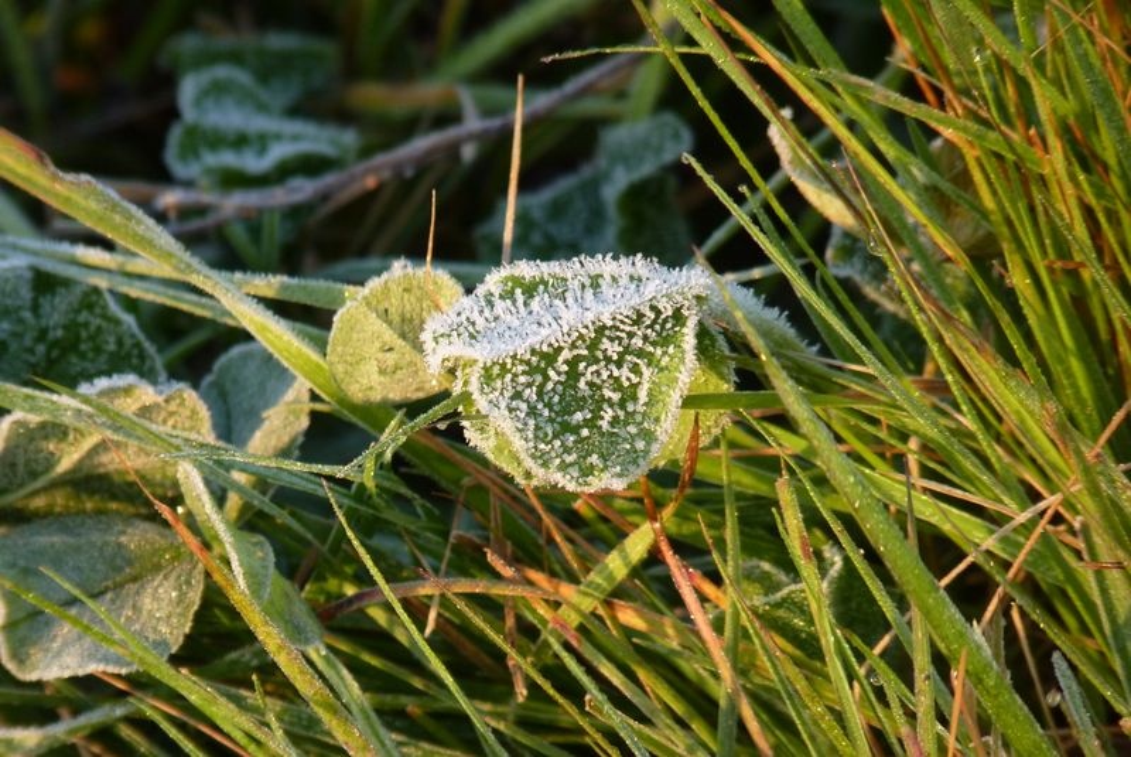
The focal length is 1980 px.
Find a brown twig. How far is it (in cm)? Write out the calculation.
Pixel: (392, 156)
Edges: (163, 211), (638, 58)
Apparent size = √((638 - 163)² + (211 - 58)²) = 499 px
True size ≈ 5.0 cm
Depth = focal length × true size / apparent size = 1980 × 5.0 / 499 = 19.8 cm
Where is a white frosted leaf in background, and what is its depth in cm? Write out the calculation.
Pixel: (255, 147)
Edges: (166, 150), (356, 145)
Apparent size = √((356 - 166)² + (150 - 145)²) = 190 px
True size ≈ 2.0 cm
Depth = focal length × true size / apparent size = 1980 × 2.0 / 190 = 20.8 cm
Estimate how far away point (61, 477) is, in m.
0.158
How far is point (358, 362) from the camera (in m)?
0.149
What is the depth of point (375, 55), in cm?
23.3
